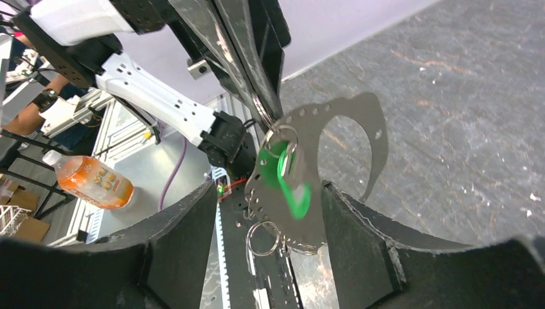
Guess how far the green-headed key @ (x=285, y=177) is from the lens.
Approximately 15.5 centimetres.
Camera distance of the orange bottle @ (x=90, y=180)?
Approximately 62.2 centimetres.
What distance is the spot at (x=153, y=26) from the camera at?
Approximately 27.9 centimetres.
The spot at (x=153, y=274) or the spot at (x=419, y=195): which one is farther away from the camera?
The spot at (x=419, y=195).
